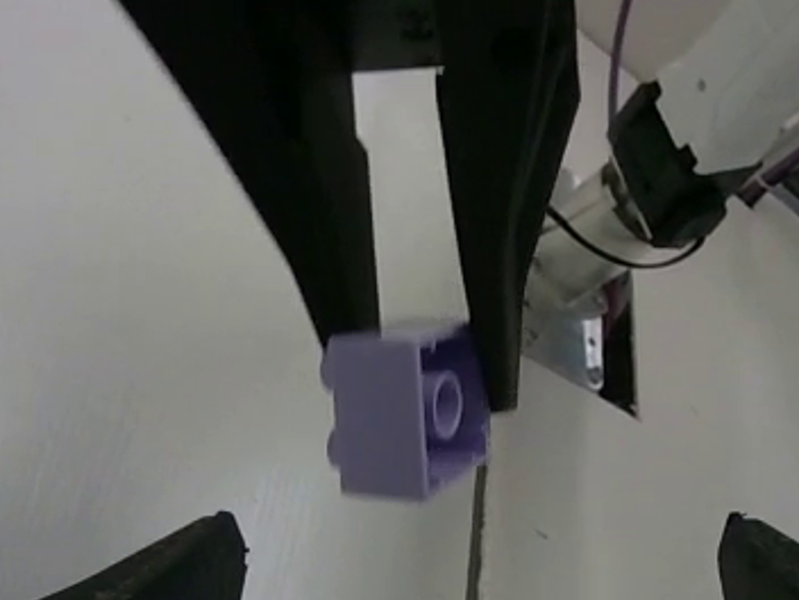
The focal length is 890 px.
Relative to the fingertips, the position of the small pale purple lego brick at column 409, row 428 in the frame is higher.
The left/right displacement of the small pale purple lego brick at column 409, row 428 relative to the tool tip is 0.013 m to the left.
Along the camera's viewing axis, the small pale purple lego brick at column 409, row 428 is 0.168 m out.
